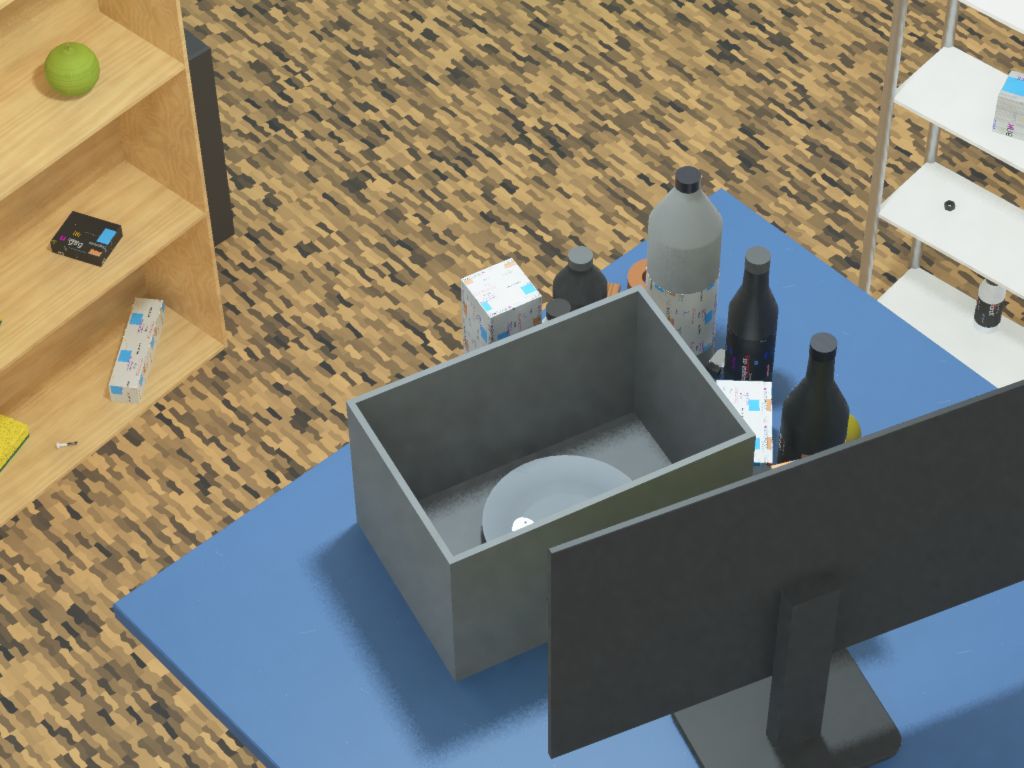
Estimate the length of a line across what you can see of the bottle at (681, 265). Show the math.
Actual size ≈ 8.6 cm
Endpoints: (647, 264), (719, 268)
Size in pixels = √((719 - 647)² + (268 - 264)²) = 72 px
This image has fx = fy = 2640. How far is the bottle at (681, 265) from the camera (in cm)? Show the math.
Depth = focal length × actual size / size in pixels = 2640 × 8.6 / 72 = 315.3 cm
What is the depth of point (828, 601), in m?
2.717
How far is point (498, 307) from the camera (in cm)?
307.6
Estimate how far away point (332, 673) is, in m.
2.986
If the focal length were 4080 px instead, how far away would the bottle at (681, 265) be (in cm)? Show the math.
Depth = focal length × actual size / size in pixels = 4080 × 8.6 / 72 = 487.3 cm
